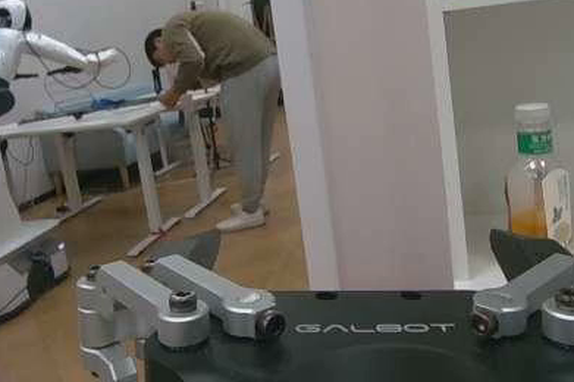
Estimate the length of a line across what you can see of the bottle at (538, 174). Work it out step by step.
Actual size ~ 6.6 cm
Edge pixels: (508, 174), (567, 174)
Size in the image = 567 - 508 = 59 px
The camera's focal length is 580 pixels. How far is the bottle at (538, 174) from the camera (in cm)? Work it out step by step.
Depth = focal length * actual size / size in the image = 580 * 6.6 / 59 = 64.9 cm
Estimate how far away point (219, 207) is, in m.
3.780
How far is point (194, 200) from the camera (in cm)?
402.8
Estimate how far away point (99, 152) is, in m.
4.671
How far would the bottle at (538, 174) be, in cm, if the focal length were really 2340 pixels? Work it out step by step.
Depth = focal length * actual size / size in the image = 2340 * 6.6 / 59 = 261.8 cm
